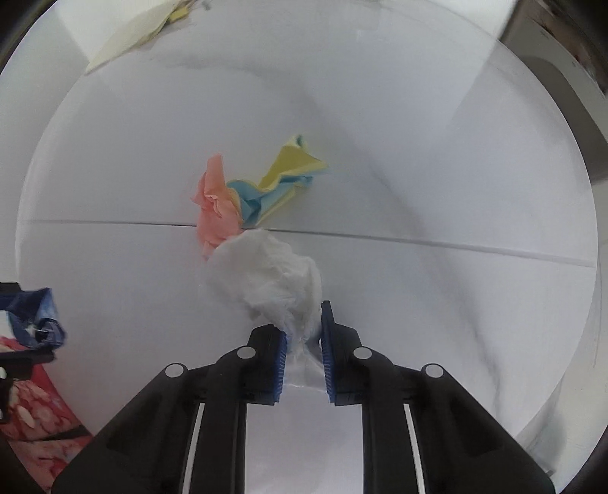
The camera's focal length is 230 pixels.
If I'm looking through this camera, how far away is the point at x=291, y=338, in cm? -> 10.5 cm.
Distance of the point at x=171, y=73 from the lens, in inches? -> 8.0 in.
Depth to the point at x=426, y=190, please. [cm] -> 15.2 cm.
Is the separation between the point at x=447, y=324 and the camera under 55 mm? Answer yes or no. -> No.
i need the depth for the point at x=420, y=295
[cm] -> 13.6 cm.
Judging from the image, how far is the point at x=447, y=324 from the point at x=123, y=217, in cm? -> 26.7 cm.
